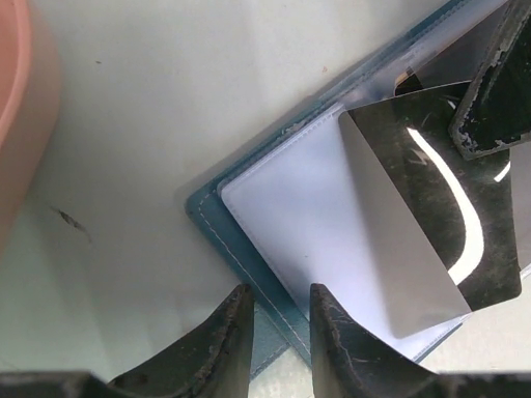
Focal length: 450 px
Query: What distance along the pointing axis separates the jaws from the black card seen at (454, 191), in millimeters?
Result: 30mm
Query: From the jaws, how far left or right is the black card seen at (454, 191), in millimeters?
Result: right: 61mm
